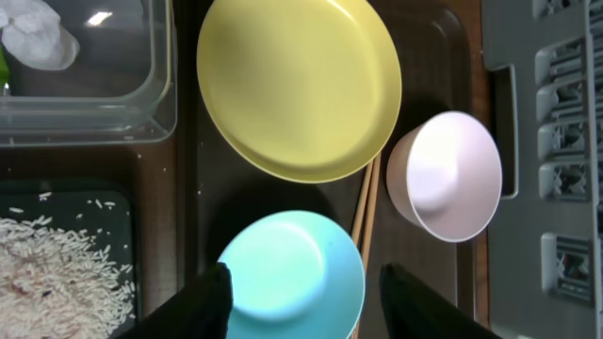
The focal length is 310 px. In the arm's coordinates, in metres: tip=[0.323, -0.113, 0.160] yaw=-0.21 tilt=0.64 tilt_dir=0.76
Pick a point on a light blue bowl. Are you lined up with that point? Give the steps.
Light blue bowl: pixel (292, 259)
Where the gripper would land if lowered vertically: (223, 222)
Offset right in the picture ≈ 0.060 m
Offset up in the picture ≈ -0.033 m
Picture right, in the arm's axes = (cos(yaw), sin(yaw)) = (cos(-0.21), sin(-0.21)) = (0.978, -0.208)
Picture up, in the arm's axes = (-sin(yaw), cos(yaw)) = (0.208, 0.978)
Move = offset right × picture right + offset up × picture up = 0.060 × (0.978, -0.208) + (-0.033) × (0.208, 0.978) = (0.052, -0.045) m
Target = tip + move = (0.323, -0.113) + (0.052, -0.045) = (0.375, -0.158) m
Length of the move = √(0.052² + (-0.045)²) = 0.069 m
Lined up (within 0.02 m)? 0.069 ≥ 0.02, so no
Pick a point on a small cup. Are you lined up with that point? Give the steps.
Small cup: pixel (445, 170)
Where the gripper would land if lowered vertically: (223, 222)
Offset right in the picture ≈ 0.231 m
Offset up in the picture ≈ 0.048 m
Picture right, in the arm's axes = (cos(yaw), sin(yaw)) = (cos(-0.21), sin(-0.21)) = (0.978, -0.208)
Picture up, in the arm's axes = (-sin(yaw), cos(yaw)) = (0.208, 0.978)
Move = offset right × picture right + offset up × picture up = 0.231 × (0.978, -0.208) + 0.048 × (0.208, 0.978) = (0.236, -0.001) m
Target = tip + move = (0.323, -0.113) + (0.236, -0.001) = (0.559, -0.114) m
Length of the move = √(0.236² + (-0.001)²) = 0.236 m
Lined up (within 0.02 m)? 0.236 ≥ 0.02, so no
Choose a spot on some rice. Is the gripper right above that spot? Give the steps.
Rice: pixel (66, 300)
Where the gripper would land if lowered vertically: (223, 222)
Offset right in the picture ≈ -0.100 m
Offset up in the picture ≈ -0.047 m
Picture right, in the arm's axes = (cos(yaw), sin(yaw)) = (cos(-0.21), sin(-0.21)) = (0.978, -0.208)
Picture up, in the arm's axes = (-sin(yaw), cos(yaw)) = (0.208, 0.978)
Move = offset right × picture right + offset up × picture up = -0.100 × (0.978, -0.208) + (-0.047) × (0.208, 0.978) = (-0.108, -0.025) m
Target = tip + move = (0.323, -0.113) + (-0.108, -0.025) = (0.215, -0.138) m
Length of the move = √((-0.108)² + (-0.025)²) = 0.111 m
Lined up (within 0.02 m)? 0.111 ≥ 0.02, so no
